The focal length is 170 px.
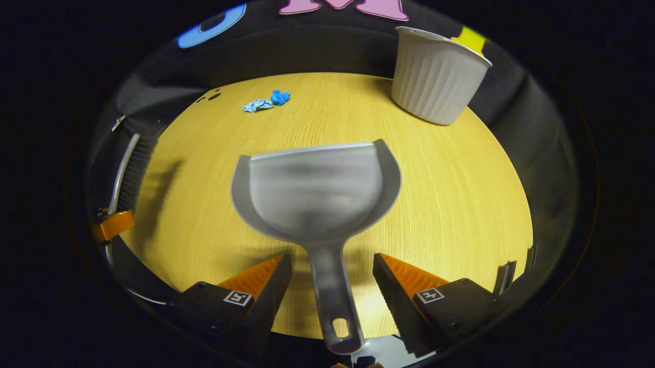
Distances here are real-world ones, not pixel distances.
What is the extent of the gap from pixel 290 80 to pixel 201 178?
0.418 metres

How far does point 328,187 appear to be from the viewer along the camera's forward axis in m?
0.194

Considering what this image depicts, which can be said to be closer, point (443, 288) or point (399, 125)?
point (443, 288)

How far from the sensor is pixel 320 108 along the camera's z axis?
0.296 m

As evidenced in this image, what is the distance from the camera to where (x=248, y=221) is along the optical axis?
5.72 inches

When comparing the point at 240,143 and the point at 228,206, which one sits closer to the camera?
the point at 228,206

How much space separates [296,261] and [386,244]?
0.100 metres

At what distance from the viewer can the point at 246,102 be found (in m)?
0.336

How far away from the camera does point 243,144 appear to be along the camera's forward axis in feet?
0.822

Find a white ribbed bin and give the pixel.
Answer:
(435, 76)

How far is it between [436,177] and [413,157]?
5.0cm

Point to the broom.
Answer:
[130, 168]

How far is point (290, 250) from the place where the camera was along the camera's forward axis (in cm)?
16.4

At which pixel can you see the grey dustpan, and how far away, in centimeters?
(315,188), 19.4 centimeters

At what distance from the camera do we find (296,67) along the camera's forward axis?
41.3 centimetres

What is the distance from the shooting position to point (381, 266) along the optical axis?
11.6cm

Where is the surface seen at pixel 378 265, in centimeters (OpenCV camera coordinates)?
(4.3, 7.6, 12.3)

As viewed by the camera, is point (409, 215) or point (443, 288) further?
point (409, 215)

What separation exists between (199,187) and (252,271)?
0.199 m

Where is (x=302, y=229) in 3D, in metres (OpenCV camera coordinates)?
(-0.028, 0.050, 0.170)
